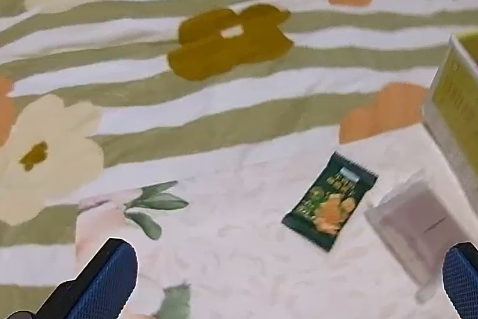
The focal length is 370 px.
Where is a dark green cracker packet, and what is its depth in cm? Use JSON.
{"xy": [337, 193], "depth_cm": 39.6}
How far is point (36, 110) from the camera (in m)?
0.653
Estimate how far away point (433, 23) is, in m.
0.963
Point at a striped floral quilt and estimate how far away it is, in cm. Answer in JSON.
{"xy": [36, 85], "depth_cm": 68.2}
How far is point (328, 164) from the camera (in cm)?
41.9
